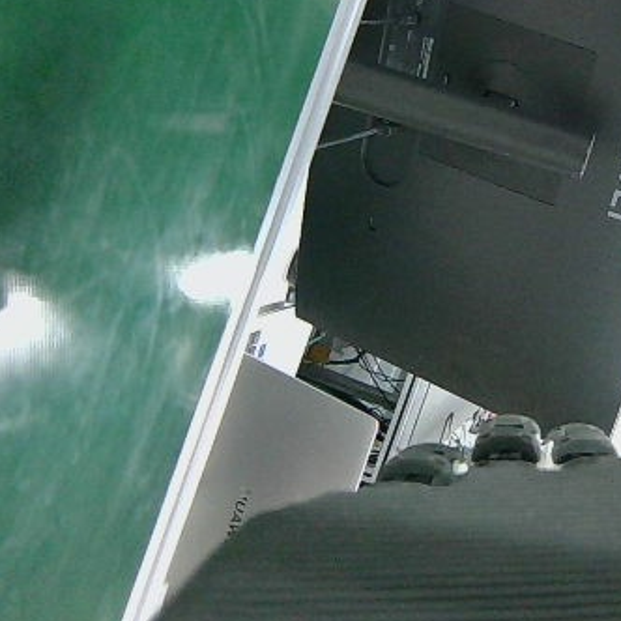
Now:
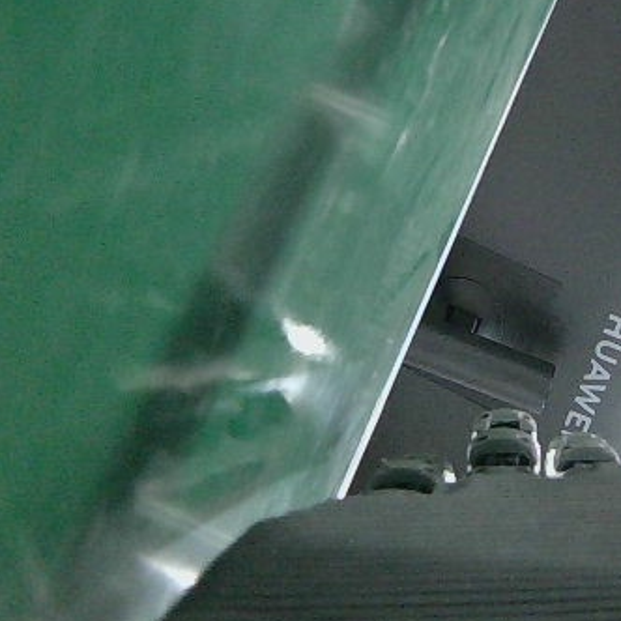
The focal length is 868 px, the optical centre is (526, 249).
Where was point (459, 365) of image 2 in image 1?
[494, 133]
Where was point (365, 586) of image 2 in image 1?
on the gripper
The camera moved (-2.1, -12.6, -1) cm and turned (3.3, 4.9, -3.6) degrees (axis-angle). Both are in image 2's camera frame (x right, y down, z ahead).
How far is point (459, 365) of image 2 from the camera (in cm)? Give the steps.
Match in image 1: (494, 133)
Lens distortion: small
With the camera's turn undone = (494, 133) rotated by (-3.3, -4.9, 3.6) degrees = (426, 179)
Disparity in y = 179 − 365 = -186 px
Pixels from centre = 179 − 249 = -70 px
Depth = (focal length × move down − pixels from centre × move ahead) ÷ disparity = (868 × (-12.6) − (-70) × (-1)) ÷ (-186) = (-10936.8 − 70) ÷ (-186) = -11006.8 ÷ (-186) = 59.2 cm
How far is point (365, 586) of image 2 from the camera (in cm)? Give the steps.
Match in image 1: it moves with the camera, so can't triangulate
Estimated depth ≈ 7.8 cm
